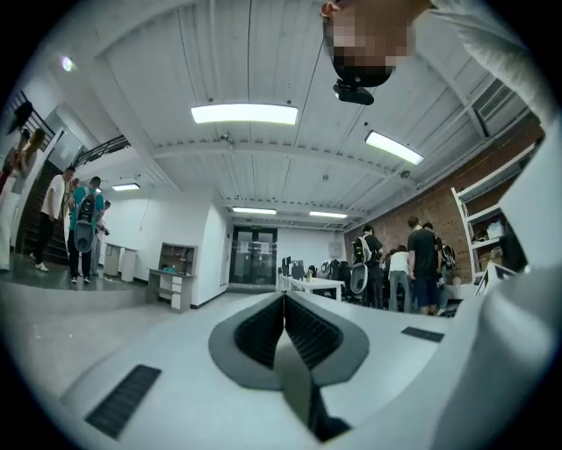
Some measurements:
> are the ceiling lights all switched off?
no, they're on
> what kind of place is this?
a large indoor office or workshop space
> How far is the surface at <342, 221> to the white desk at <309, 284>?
~3.61 meters.
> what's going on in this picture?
a fisheye view from a gripper shows a big white room with groups of people standing on the left and right, some wearing backpacks, and a person with a blurred face leaning in at the top.
